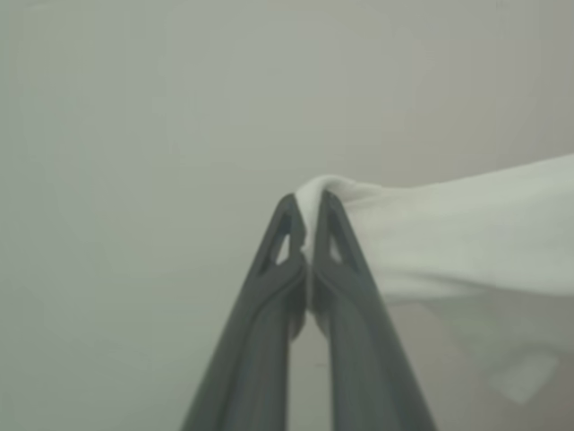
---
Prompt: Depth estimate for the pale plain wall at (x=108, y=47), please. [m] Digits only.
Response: 0.384

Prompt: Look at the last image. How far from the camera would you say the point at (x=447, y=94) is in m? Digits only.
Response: 0.421

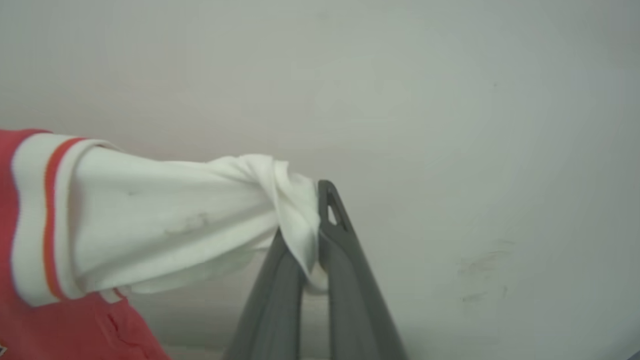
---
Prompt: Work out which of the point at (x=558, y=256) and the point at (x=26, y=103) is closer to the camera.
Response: point at (x=26, y=103)

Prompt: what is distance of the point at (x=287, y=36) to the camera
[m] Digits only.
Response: 0.293

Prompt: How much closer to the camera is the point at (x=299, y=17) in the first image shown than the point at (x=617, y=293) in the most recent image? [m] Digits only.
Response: 0.132

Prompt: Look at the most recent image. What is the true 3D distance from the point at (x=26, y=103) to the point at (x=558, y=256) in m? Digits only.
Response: 0.807

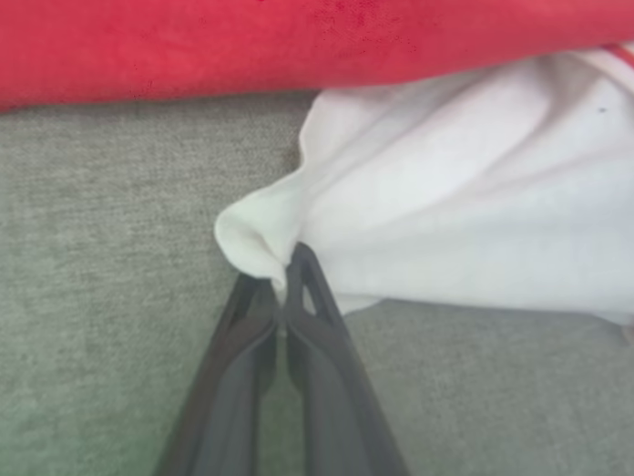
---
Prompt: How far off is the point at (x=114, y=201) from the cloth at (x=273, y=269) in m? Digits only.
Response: 0.040

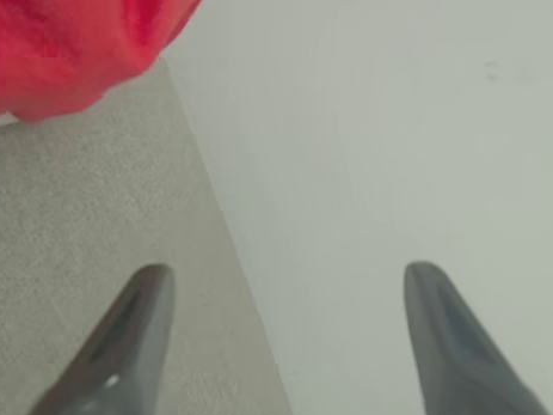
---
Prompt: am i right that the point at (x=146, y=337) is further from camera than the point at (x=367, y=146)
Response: no

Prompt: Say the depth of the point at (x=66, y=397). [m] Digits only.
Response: 0.076

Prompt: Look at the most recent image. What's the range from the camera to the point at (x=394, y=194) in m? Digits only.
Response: 0.626

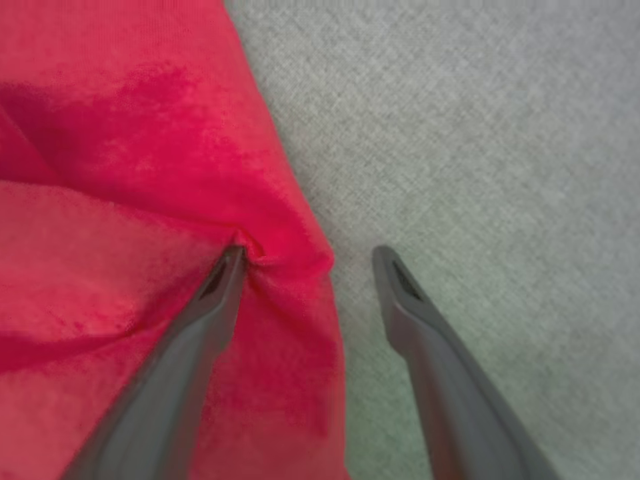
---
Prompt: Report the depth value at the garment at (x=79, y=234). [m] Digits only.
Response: 0.083

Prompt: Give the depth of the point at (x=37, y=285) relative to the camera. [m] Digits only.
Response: 0.081

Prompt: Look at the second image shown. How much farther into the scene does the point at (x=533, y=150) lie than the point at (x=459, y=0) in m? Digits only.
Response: 0.084

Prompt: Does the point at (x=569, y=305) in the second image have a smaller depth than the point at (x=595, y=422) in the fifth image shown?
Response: no

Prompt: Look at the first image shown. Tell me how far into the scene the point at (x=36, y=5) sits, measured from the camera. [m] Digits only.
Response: 0.371

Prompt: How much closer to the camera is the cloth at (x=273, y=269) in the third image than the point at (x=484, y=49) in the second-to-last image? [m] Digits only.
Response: 0.475

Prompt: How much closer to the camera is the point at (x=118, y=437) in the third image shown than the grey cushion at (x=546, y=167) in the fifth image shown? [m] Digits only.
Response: 0.023

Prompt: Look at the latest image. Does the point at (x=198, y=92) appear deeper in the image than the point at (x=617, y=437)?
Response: no

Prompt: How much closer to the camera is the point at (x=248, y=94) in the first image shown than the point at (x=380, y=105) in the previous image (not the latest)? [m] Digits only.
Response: 0.195

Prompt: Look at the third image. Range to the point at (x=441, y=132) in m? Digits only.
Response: 0.106

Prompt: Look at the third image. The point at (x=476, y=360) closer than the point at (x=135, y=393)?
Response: no

